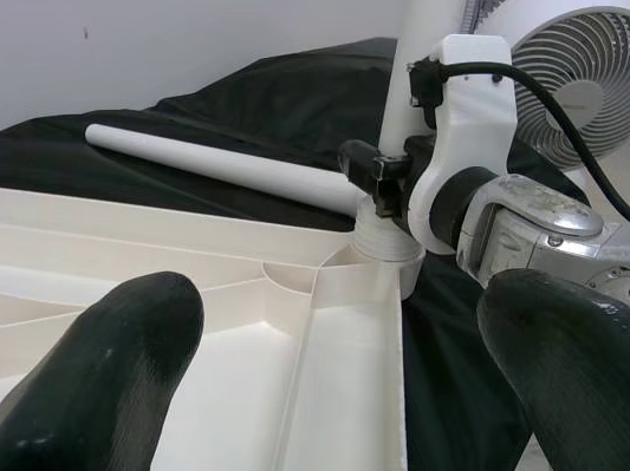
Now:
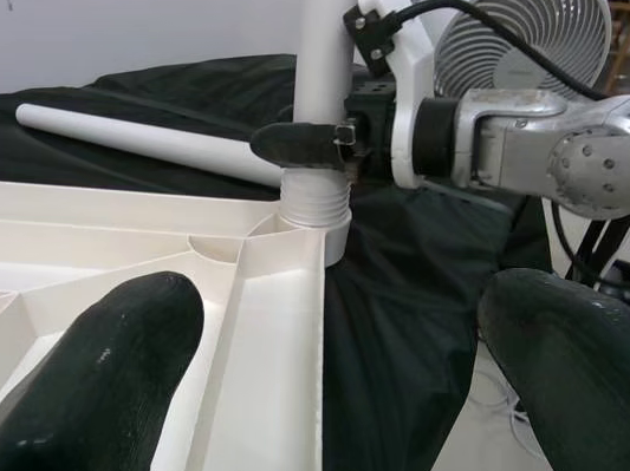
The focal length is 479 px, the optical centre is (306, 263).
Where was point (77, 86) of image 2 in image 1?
[139, 109]
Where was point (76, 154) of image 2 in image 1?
[142, 173]
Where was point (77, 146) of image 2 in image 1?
[142, 166]
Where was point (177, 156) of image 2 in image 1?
[239, 178]
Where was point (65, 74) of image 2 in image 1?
[128, 97]
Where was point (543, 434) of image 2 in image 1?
on the gripper
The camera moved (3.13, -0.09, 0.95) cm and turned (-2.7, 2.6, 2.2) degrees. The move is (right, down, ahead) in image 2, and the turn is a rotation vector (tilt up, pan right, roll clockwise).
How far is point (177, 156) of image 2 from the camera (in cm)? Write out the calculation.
Match in image 1: (239, 178)
Lens distortion: small
With the camera's turn undone = (239, 178) rotated by (2.7, -2.6, -2.2) degrees = (212, 157)
Shift in x = 212 - 177 = 35 px
Pixels from centre = 212 - 306 = -94 px
Depth = (focal length × move right - pixels from centre × move ahead) / shift = (479 × 3.13 - (-94) × 0.95) / 35 = (1499.27 - (-89.3)) / 35 = 1588.57 / 35 = 45.4 cm
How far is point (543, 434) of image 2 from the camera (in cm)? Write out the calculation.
Match in image 1: it moves with the camera, so can't triangulate
Depth ≈ 8.2 cm
